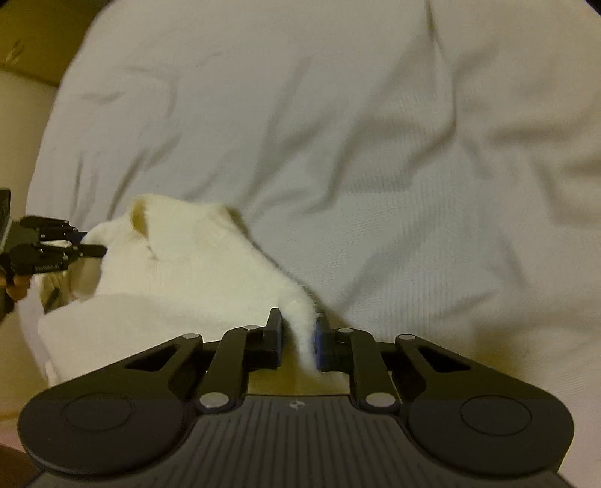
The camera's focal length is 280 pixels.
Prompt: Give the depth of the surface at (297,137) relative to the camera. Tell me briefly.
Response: About 18.2 cm.

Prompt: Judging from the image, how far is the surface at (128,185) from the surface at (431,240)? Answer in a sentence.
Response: My estimate is 30.0 cm.

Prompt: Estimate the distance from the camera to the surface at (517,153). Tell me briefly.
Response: 11.7 cm from the camera.

